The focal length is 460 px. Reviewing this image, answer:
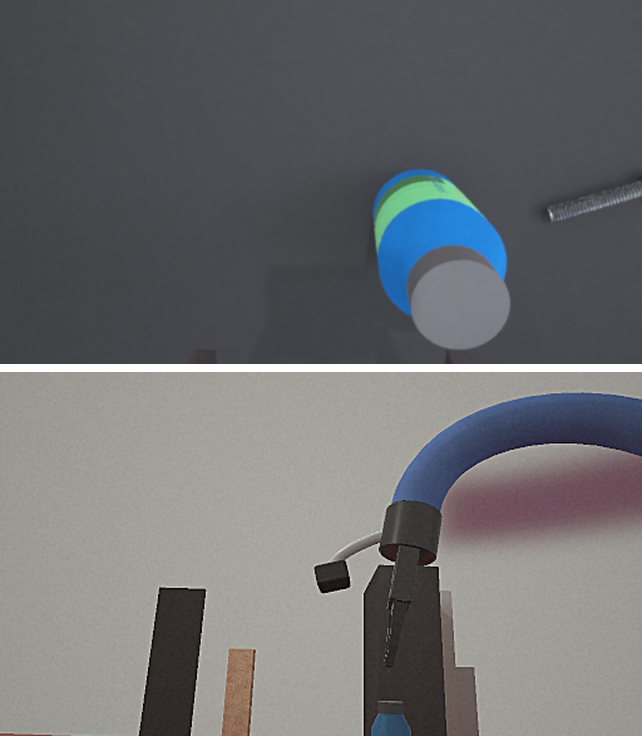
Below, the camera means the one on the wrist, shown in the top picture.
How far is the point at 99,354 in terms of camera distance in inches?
10.73

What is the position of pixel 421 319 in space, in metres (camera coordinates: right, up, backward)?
(0.031, -0.043, -0.142)

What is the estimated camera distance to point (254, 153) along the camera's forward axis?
0.784 feet

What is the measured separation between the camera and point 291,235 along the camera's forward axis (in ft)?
0.810

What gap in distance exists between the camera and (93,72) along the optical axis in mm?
237

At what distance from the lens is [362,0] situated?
21.9 cm

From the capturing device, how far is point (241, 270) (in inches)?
9.99

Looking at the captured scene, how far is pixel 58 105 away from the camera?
9.52 inches

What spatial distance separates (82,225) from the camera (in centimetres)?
25.6

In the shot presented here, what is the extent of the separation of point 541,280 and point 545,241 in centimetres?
2.2

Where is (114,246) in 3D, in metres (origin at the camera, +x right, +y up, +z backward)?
(-0.114, -0.036, -0.257)

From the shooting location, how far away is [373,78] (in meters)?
0.226

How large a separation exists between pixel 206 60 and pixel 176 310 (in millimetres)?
140

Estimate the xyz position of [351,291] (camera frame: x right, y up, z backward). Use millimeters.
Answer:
(17, -60, -251)
